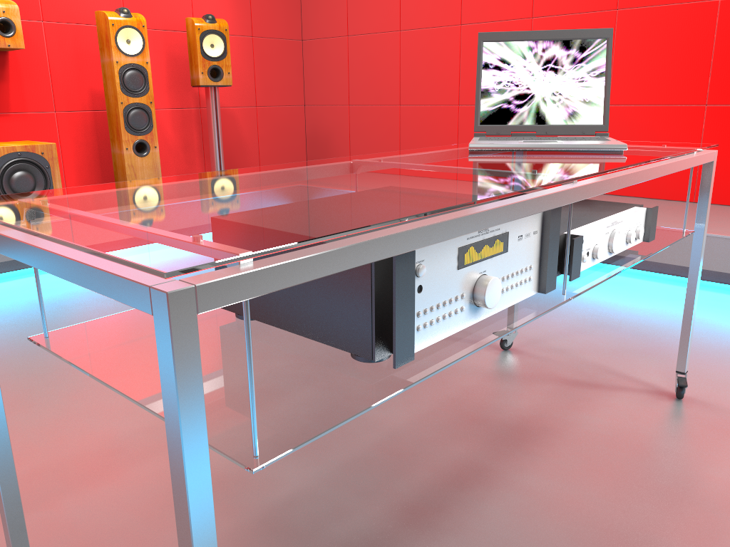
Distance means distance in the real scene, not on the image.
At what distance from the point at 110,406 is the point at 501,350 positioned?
3.98 feet

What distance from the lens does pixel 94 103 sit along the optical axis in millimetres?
3894

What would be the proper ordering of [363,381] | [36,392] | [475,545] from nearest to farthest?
[363,381], [475,545], [36,392]

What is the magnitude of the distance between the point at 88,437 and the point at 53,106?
9.16 feet

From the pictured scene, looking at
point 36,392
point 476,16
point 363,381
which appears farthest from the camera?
point 476,16

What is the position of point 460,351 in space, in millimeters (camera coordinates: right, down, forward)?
(129, 106, 860)

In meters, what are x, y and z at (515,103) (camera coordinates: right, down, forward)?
(0.39, -0.44, 1.65)

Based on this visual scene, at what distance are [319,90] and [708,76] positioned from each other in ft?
9.24

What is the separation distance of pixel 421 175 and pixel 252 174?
29cm

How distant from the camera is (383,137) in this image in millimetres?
4676

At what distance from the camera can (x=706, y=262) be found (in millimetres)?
2635

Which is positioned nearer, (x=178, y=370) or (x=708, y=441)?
(x=178, y=370)

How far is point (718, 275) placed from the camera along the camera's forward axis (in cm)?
280

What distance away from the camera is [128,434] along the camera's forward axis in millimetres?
1597

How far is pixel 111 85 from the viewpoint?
3.52 meters

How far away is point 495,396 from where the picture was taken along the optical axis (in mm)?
1775

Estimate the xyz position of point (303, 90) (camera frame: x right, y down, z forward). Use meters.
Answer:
(-0.50, -1.48, 5.12)

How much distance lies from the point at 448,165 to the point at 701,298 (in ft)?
6.20

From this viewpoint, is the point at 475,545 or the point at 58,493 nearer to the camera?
the point at 475,545

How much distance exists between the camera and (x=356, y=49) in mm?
4675

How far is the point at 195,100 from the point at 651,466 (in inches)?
152

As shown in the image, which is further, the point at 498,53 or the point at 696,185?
the point at 696,185

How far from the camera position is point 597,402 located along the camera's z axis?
1.73 metres
